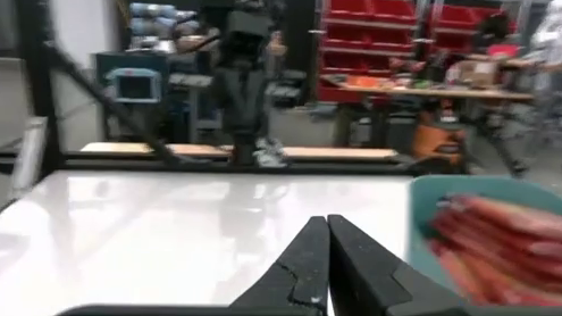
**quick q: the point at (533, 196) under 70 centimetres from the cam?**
Yes.

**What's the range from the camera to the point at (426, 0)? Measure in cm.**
429.8 centimetres.

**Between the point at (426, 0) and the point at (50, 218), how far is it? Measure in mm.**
4700 millimetres.

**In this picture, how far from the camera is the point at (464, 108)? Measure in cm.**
326.1 centimetres.

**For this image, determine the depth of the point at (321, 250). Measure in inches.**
3.1 inches.

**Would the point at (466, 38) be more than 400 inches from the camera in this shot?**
No.

